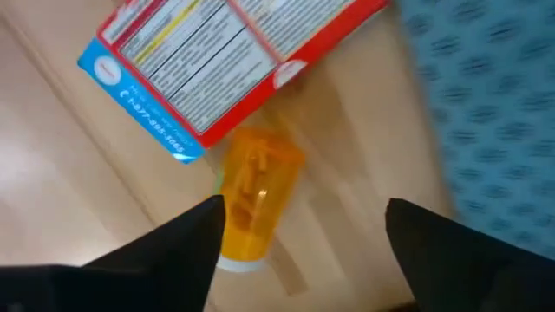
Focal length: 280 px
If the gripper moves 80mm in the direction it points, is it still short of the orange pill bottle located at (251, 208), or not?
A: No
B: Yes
A: No
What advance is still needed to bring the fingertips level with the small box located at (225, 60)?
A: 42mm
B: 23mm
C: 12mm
A: 42mm
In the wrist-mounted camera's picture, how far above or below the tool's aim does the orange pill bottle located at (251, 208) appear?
19mm down
